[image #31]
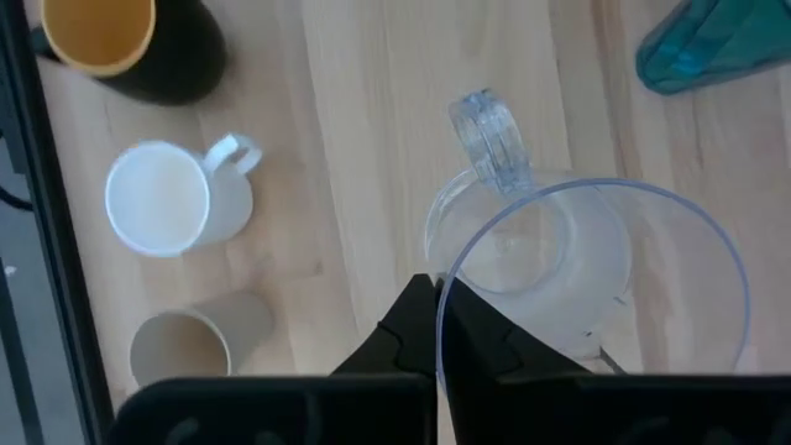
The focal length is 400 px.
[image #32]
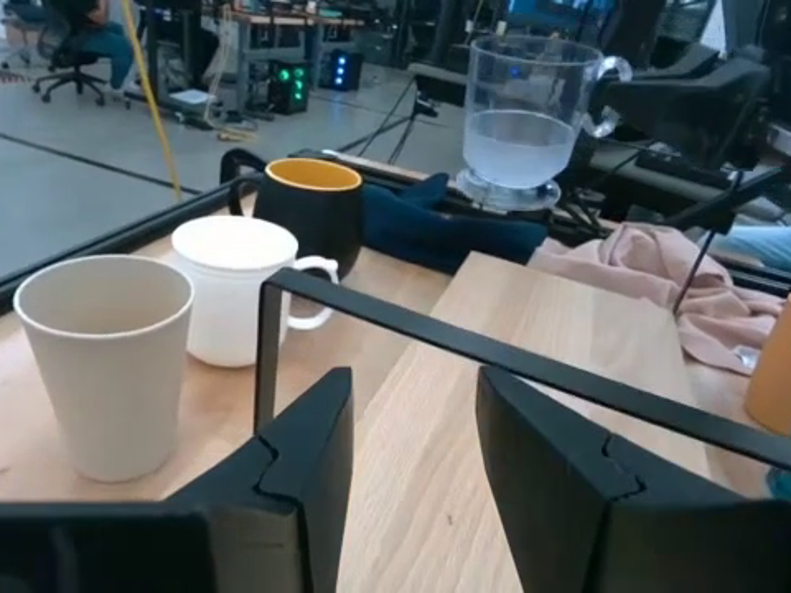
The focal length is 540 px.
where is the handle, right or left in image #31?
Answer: left
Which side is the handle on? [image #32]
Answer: right
